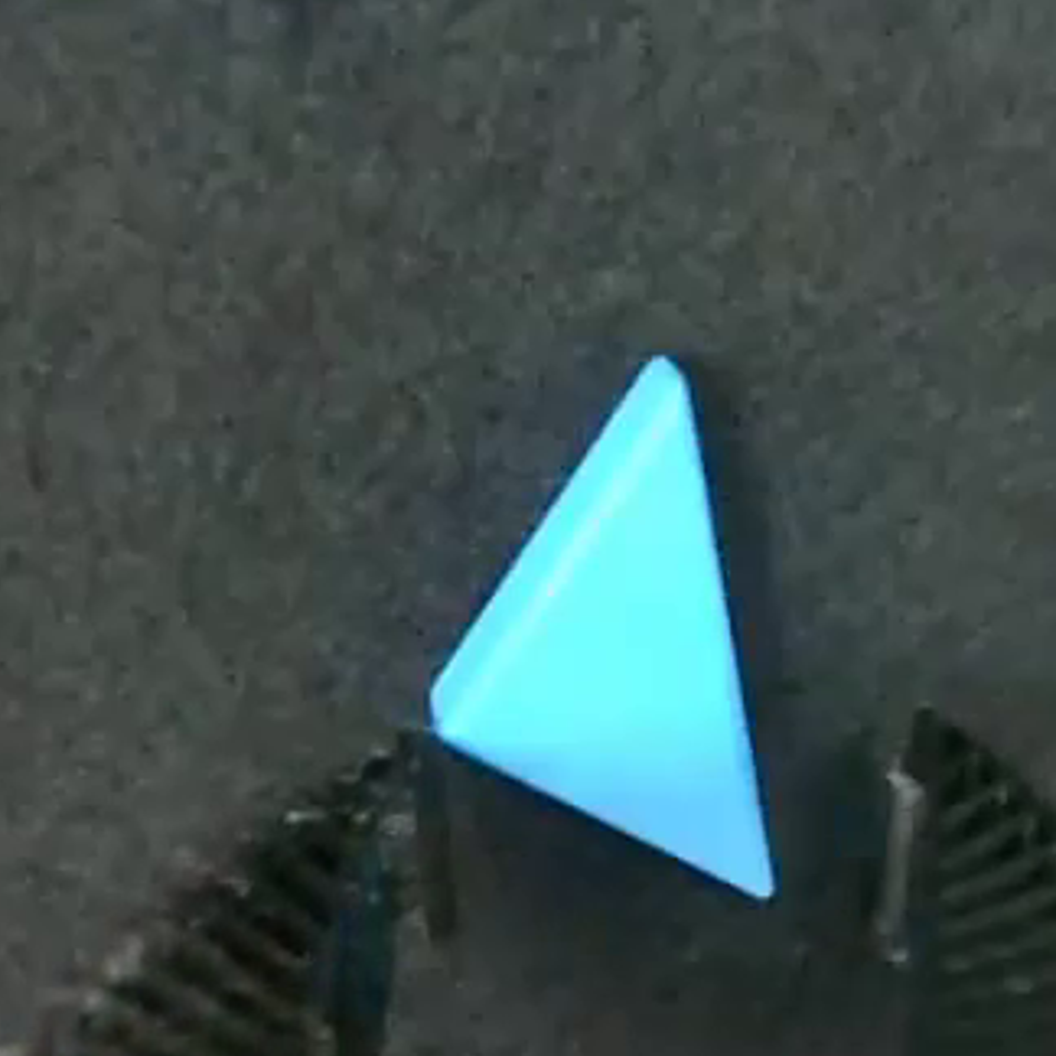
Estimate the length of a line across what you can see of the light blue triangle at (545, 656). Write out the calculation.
Real span ≈ 2.5 cm
Opposite edges: (438, 675), (727, 625)
Apparent span = √((727 − 438)² + (675 − 625)²) = 293 px
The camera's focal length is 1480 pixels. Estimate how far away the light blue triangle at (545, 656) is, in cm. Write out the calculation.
Distance = focal length × real span / apparent span = 1480 × 2.5 / 293 = 12.6 cm
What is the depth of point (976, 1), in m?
0.114
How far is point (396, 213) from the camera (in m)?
0.115
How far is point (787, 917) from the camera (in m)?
0.145
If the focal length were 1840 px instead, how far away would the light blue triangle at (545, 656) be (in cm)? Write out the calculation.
Distance = focal length × real span / apparent span = 1840 × 2.5 / 293 = 15.7 cm
